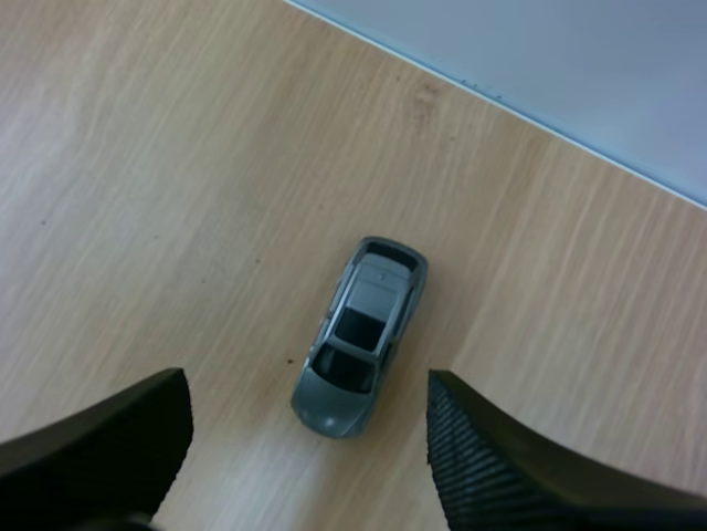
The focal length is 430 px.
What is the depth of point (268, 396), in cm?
15.1
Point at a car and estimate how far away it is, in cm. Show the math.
Pixel: (359, 337)
Endpoints: (318, 433), (398, 242)
Apparent size = sqrt((398 - 318)^2 + (433 - 242)^2) = 207 px
Physical size: about 6.7 cm
Depth = focal length * physical size / apparent size = 430 * 6.7 / 207 = 13.9 cm
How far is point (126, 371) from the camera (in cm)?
15.2
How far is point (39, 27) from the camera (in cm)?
16.7
